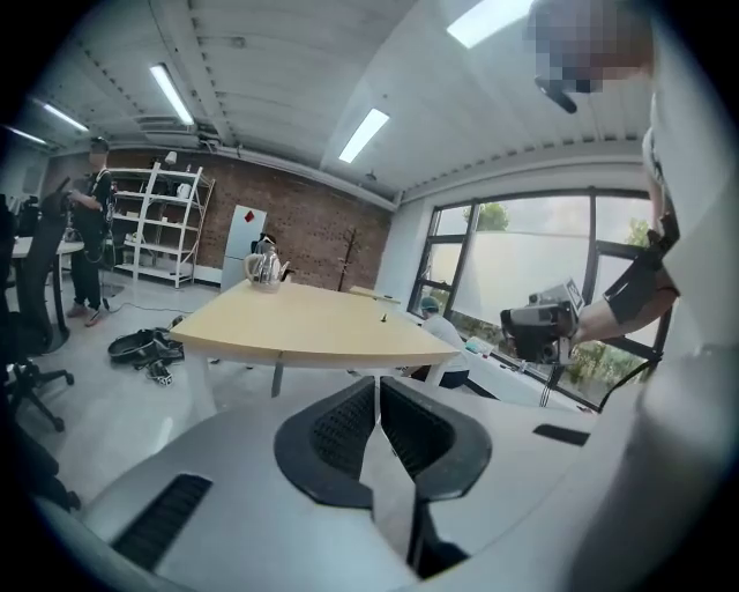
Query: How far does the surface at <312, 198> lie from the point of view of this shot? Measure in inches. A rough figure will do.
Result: 119 inches.
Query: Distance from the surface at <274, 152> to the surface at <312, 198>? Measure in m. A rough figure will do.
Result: 1.22 meters.
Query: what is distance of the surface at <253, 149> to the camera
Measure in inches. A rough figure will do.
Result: 92 inches.
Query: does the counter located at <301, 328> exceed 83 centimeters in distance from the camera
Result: Nope.
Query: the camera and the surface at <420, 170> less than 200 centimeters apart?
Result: Nope.
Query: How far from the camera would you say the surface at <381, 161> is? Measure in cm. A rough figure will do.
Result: 243 centimeters.
